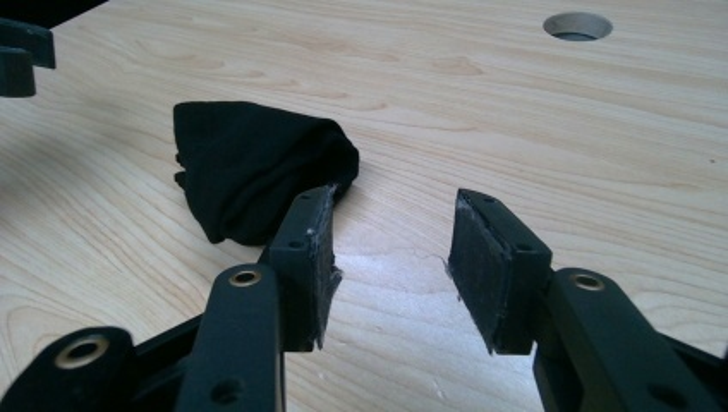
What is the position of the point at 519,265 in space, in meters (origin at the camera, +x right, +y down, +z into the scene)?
(0.026, 0.010, 0.063)

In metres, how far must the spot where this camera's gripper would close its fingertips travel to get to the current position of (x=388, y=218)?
0.083

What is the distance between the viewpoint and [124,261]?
200 millimetres

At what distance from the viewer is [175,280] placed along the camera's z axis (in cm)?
18.8

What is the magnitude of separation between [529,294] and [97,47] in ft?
1.621

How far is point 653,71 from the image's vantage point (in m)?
0.246

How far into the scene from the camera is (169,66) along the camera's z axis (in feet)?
1.130

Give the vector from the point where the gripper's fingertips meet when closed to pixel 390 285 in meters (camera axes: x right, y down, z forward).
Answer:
(0.004, 0.030, 0.058)

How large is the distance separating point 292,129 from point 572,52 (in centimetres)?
22.2

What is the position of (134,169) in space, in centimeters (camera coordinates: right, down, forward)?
(-15.5, -2.5, 25.2)

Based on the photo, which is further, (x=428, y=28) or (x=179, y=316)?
(x=428, y=28)

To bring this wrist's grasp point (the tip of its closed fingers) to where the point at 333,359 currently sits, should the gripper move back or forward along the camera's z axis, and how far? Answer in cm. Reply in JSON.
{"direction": "forward", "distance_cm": 4.0}

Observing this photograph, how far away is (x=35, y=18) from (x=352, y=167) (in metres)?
0.568

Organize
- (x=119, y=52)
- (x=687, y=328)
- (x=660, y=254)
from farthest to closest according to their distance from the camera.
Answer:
(x=119, y=52) → (x=660, y=254) → (x=687, y=328)

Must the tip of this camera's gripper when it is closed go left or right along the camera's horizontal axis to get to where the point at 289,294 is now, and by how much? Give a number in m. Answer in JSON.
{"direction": "left", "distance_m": 0.024}

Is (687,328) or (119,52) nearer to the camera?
(687,328)

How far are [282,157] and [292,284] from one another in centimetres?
11.0

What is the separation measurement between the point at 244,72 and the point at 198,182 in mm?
175

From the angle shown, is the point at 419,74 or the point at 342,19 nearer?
the point at 419,74

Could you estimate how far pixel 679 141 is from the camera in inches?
8.01

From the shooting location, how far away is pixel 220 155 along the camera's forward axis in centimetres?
18.1

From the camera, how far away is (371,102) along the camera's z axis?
10.44 inches

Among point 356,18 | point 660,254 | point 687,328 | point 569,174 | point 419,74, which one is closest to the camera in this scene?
point 687,328

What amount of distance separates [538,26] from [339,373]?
30.4 cm

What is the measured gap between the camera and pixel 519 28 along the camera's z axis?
30.4cm

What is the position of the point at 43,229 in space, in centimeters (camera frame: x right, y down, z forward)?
(-19.5, 1.4, 22.6)

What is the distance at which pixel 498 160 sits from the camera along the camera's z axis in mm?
212
